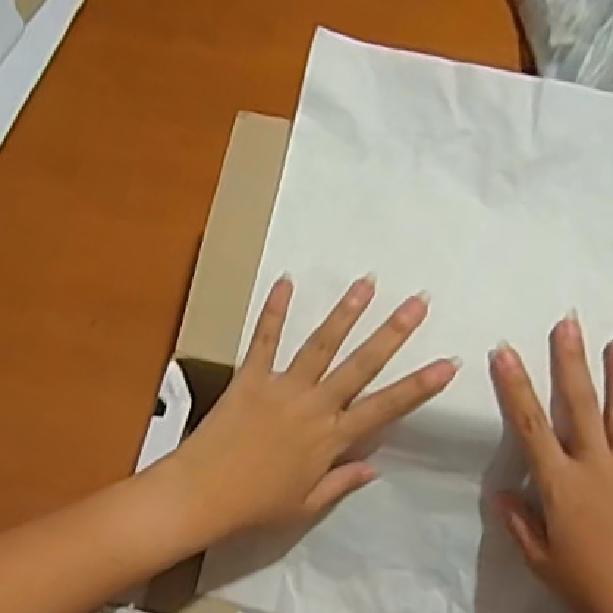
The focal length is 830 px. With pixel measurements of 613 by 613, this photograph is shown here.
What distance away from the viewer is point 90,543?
346 mm

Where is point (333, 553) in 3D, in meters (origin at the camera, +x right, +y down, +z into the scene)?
(0.016, 0.144, 0.470)

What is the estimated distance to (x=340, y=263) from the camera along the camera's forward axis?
0.445m

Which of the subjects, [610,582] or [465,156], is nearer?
[610,582]

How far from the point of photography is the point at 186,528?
1.217 ft

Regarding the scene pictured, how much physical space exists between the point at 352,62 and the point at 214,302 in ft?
0.485

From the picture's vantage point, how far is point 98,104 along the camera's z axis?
0.618 metres

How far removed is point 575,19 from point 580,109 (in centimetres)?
18.4

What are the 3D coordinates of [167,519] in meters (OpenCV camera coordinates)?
(-0.063, 0.096, 0.367)

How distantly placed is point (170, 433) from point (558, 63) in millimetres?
386

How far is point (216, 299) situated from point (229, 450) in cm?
8.9

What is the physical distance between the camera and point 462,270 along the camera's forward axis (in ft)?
1.450

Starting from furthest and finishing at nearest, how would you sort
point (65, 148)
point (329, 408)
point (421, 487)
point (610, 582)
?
1. point (65, 148)
2. point (421, 487)
3. point (329, 408)
4. point (610, 582)

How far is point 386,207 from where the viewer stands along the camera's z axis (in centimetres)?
45.1

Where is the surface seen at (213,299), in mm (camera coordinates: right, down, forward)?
(-49, -3, 442)

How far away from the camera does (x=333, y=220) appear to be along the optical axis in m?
0.450

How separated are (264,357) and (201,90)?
279 millimetres

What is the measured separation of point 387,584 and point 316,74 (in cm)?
28.7

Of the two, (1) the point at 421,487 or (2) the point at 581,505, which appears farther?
(1) the point at 421,487

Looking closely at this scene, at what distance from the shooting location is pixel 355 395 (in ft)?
1.378

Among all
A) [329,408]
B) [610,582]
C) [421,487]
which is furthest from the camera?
[421,487]

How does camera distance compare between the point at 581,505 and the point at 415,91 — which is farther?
the point at 415,91

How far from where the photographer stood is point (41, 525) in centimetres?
34.1
